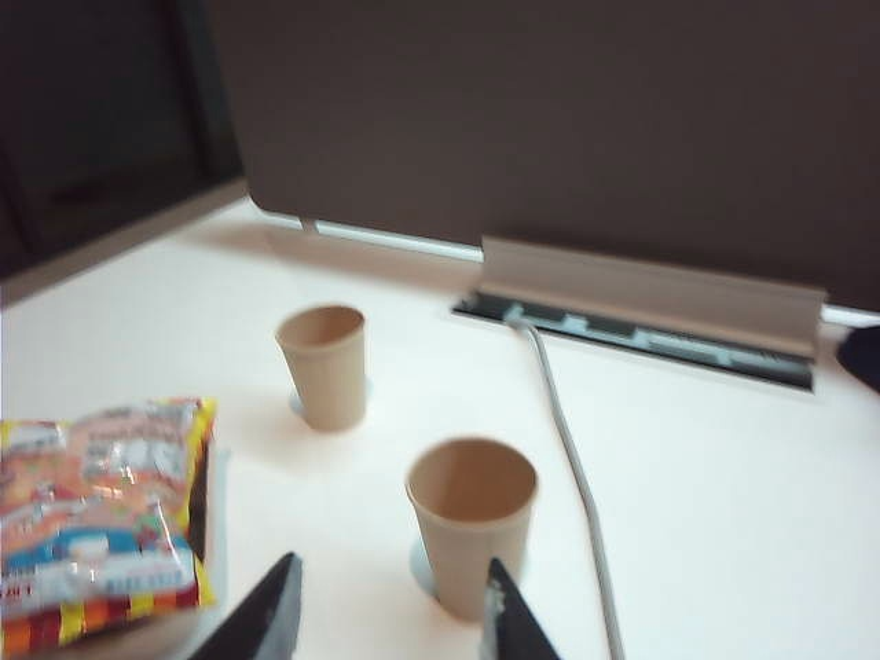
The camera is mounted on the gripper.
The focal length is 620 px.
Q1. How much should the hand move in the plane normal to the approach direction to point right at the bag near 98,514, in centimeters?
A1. 18.5 to the left, 18.4 down

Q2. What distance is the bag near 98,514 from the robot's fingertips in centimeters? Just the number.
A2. 31.3

